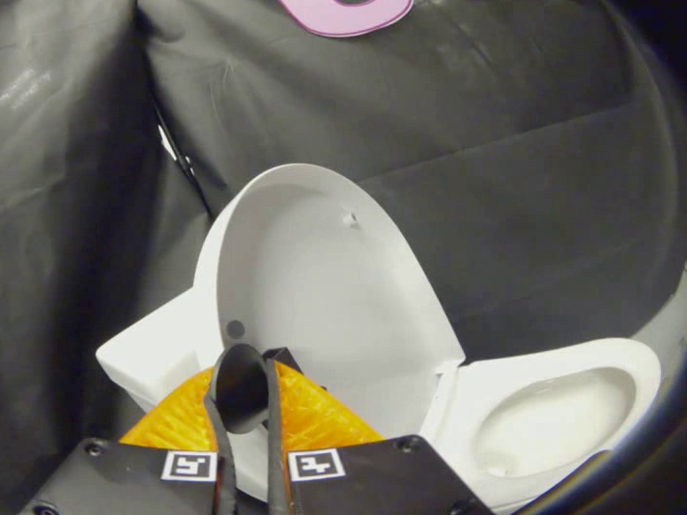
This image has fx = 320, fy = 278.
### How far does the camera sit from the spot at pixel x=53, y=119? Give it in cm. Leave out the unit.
29.2

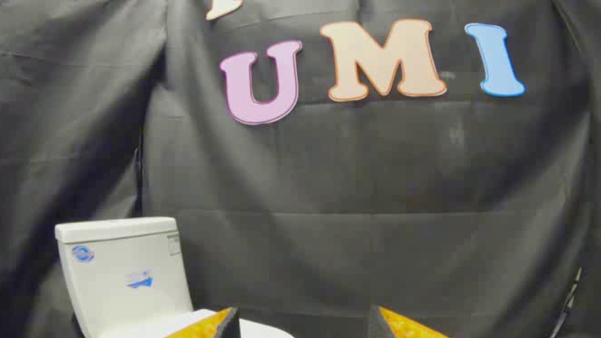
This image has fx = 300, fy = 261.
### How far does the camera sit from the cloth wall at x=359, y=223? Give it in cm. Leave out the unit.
81.5

